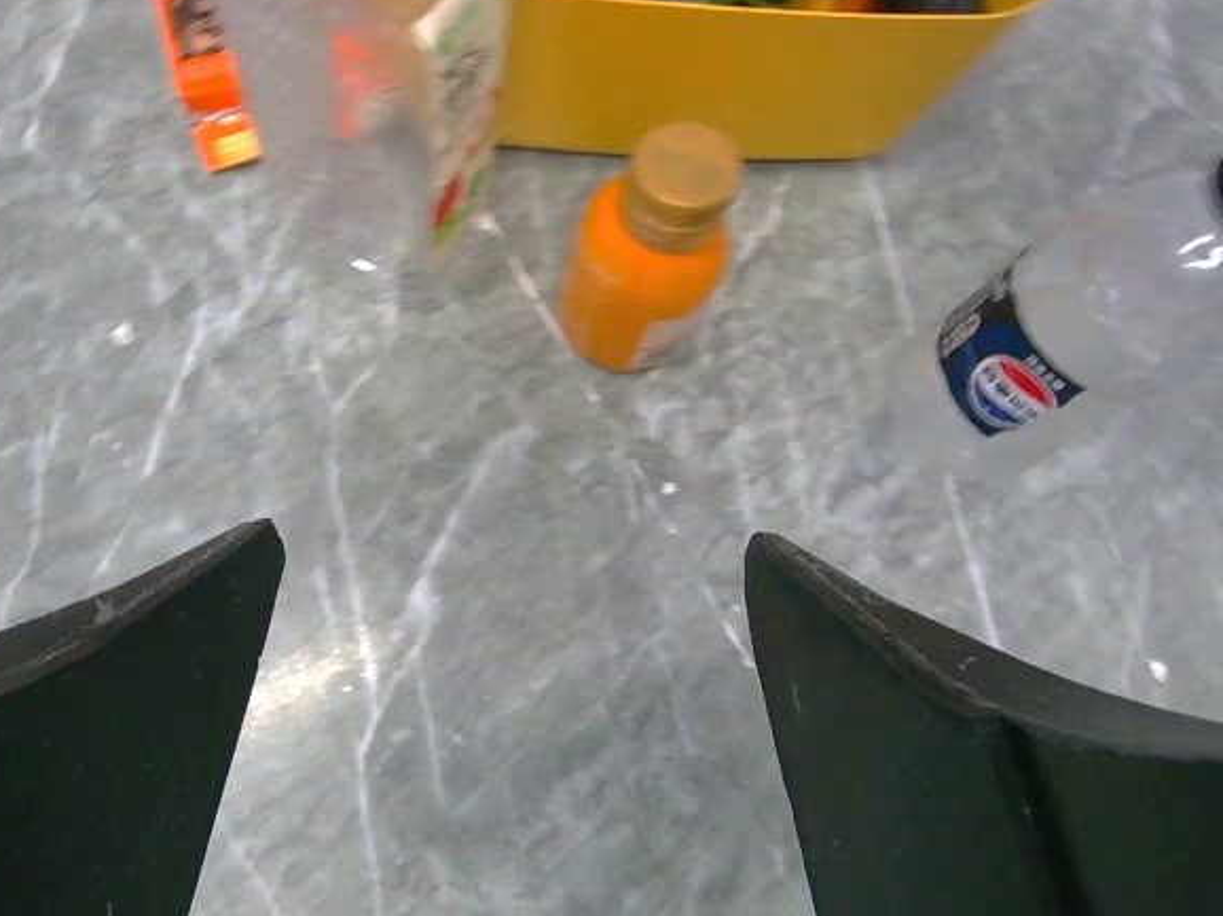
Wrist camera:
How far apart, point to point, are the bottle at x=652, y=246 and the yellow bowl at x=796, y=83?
Approx. 12.4 centimetres.
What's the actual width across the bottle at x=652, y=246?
Approx. 6.0 centimetres.
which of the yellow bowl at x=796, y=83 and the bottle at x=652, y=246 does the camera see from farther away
The yellow bowl.
